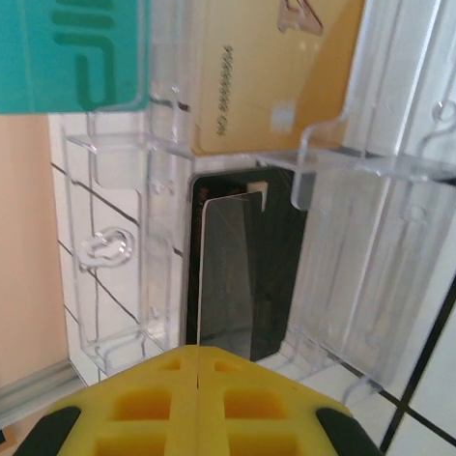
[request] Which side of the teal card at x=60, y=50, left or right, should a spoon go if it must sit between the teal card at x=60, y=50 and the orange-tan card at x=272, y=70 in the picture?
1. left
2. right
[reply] 2.
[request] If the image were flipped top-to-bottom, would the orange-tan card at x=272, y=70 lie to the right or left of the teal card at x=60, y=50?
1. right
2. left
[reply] 1.
